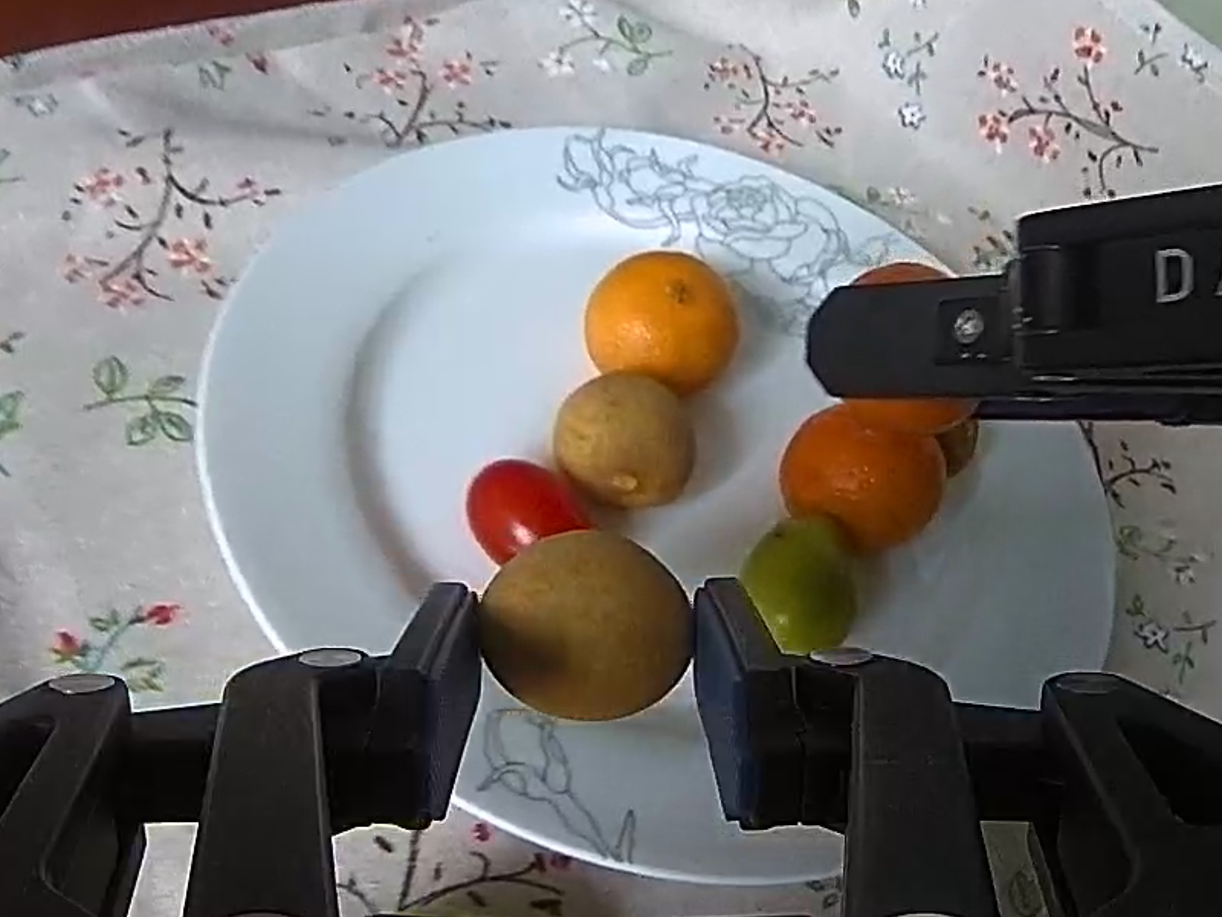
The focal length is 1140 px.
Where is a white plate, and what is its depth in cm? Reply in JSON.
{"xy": [315, 439], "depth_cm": 22.3}
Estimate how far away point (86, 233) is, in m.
0.259
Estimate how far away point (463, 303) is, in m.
0.268
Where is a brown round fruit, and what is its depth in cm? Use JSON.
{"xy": [588, 624], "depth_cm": 14.3}
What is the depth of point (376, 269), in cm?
26.2
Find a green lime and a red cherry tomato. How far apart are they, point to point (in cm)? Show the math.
Green lime: pixel (796, 580), depth ≈ 20.8 cm
Red cherry tomato: pixel (521, 505), depth ≈ 21.1 cm
Gap across the image ≈ 5.3 cm
Depth gap = 21.1 − 20.8 = 0.3 cm
Total distance = √(gap across the image² + depth gap²) = √(5.3² + 0.3²) = 5.3 cm
